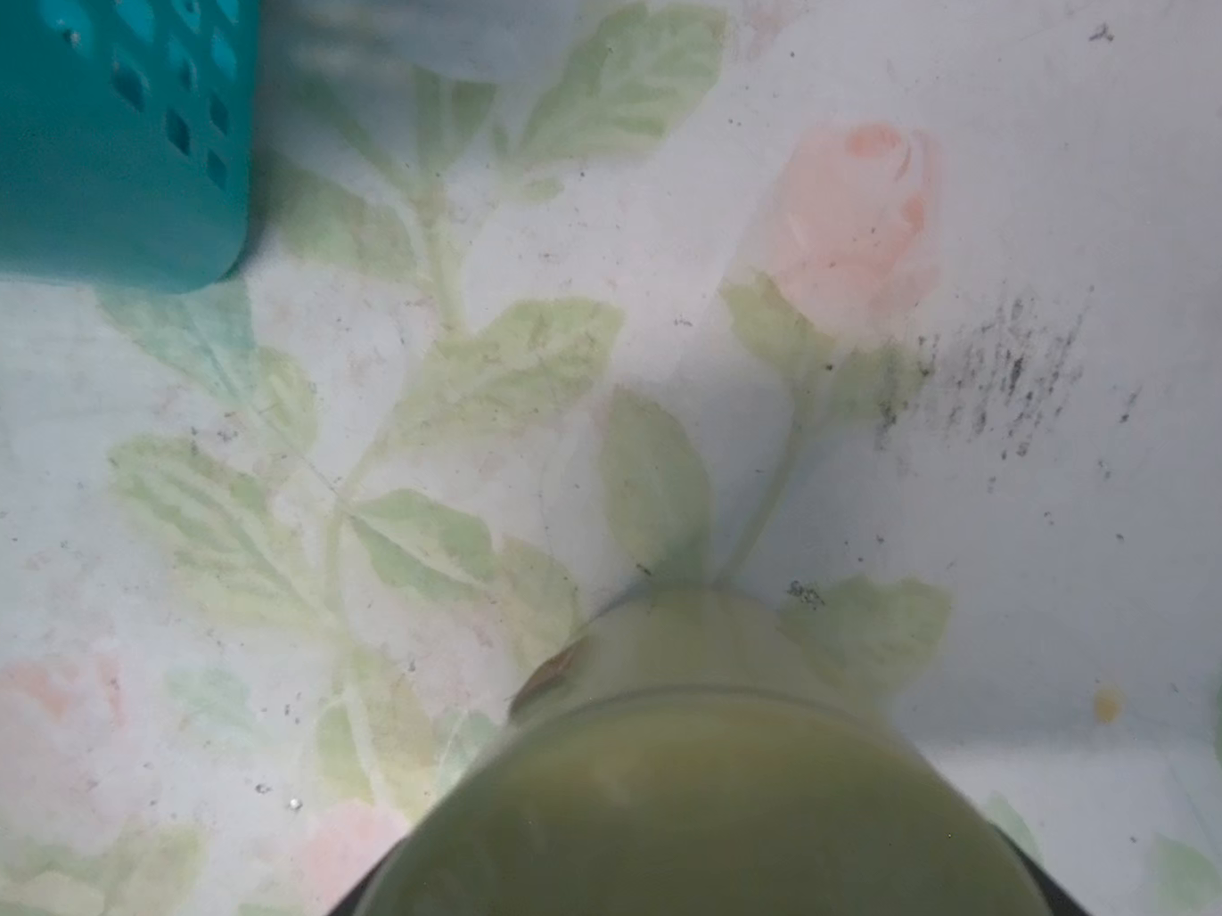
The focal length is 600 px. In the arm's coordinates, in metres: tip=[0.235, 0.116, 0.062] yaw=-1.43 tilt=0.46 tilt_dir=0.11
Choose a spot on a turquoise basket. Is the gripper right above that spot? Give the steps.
Turquoise basket: at (34, 91)
Spot straight below the gripper: (676, 724)
Gap right in the picture ~ -0.088 m
Gap up in the picture ~ 0.101 m
Picture right, in the arm's axes = (cos(yaw), sin(yaw)) = (cos(-1.43), sin(-1.43)) = (0.140, -0.990)
Picture up, in the arm's axes = (-sin(yaw), cos(yaw)) = (0.990, 0.140)
Move = gap right * picture right + gap up * picture up = -0.088 * (0.140, -0.990) + 0.101 * (0.990, 0.140) = (0.088, 0.101) m
Target = tip + move = (0.235, 0.116) + (0.088, 0.101) = (0.323, 0.217) m
Distance to move = sqrt(0.088**2 + 0.101**2) = 0.134 m
Lined up (within 0.02 m)? 0.134 >= 0.02, so no
